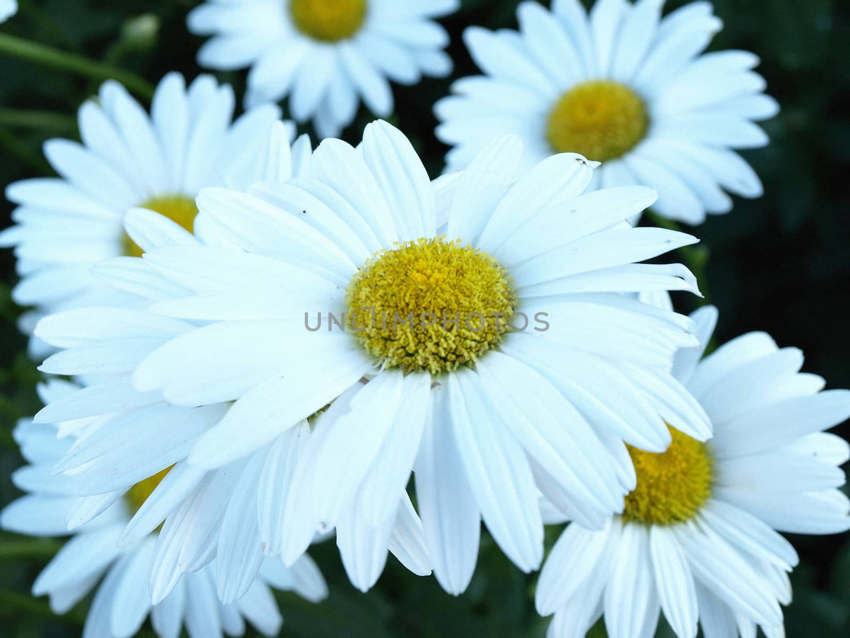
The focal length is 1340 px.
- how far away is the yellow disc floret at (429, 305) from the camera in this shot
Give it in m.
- about 0.203 m
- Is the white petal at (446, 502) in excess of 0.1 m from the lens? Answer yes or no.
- yes
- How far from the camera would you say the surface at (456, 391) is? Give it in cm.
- about 19.4 cm
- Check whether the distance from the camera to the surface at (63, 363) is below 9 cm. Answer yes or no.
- no
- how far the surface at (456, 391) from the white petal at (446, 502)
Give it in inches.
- about 0.7 in
